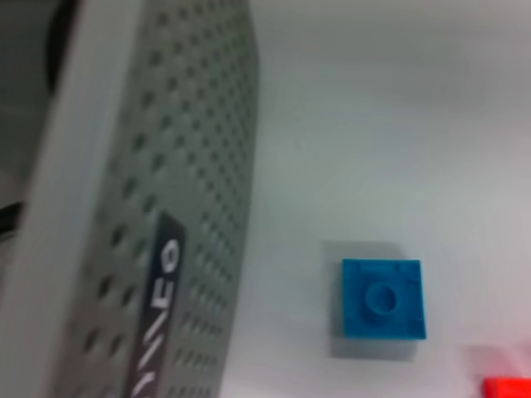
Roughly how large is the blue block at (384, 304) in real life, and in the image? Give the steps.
True size: about 3.2 cm
Opposite edges: (384, 259), (384, 338)
Size in the image = 338 - 259 = 79 px
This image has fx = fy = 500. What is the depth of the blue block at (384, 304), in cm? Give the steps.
Depth = focal length * true size / size in the image = 500 * 3.2 / 79 = 20.3 cm
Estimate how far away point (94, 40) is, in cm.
8.2
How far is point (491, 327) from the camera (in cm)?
20.7
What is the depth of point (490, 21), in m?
0.254
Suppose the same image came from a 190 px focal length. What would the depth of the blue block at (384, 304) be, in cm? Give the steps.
Depth = focal length * true size / size in the image = 190 * 3.2 / 79 = 7.7 cm
